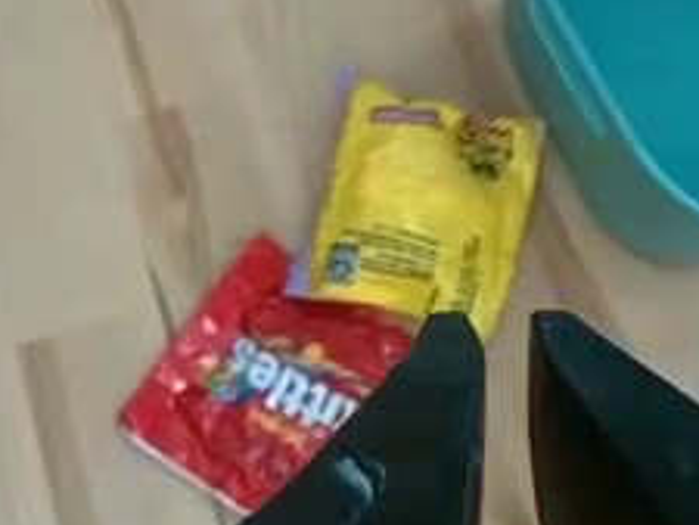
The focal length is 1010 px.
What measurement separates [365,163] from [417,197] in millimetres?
20

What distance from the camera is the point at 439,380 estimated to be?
0.09 m

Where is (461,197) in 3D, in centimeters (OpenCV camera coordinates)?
(3.5, -2.1, 31.4)

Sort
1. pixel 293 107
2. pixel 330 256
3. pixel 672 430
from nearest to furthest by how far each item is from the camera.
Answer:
1. pixel 672 430
2. pixel 330 256
3. pixel 293 107

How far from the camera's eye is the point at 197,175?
1.092 feet

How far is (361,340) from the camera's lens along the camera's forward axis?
0.31 m

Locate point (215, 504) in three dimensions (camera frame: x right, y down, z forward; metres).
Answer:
(-0.038, 0.070, 0.305)

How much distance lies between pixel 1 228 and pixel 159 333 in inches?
2.41

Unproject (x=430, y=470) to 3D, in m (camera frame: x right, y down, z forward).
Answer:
(0.006, 0.014, 0.071)

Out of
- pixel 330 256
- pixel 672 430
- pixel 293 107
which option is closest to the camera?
pixel 672 430

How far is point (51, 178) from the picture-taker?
1.089 ft

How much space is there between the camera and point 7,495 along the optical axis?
1.000 ft

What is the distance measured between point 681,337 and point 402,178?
0.10 metres

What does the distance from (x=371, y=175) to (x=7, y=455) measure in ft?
0.44

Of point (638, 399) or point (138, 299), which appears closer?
point (638, 399)

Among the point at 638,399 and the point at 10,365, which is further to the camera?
the point at 10,365

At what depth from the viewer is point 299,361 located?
310 mm

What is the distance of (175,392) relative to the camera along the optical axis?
1.020 ft

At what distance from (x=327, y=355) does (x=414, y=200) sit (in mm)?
54

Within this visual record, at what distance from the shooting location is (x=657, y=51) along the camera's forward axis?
34.5 centimetres

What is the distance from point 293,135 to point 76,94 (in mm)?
73

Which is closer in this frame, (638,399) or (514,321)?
(638,399)

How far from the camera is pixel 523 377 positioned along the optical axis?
0.32 m
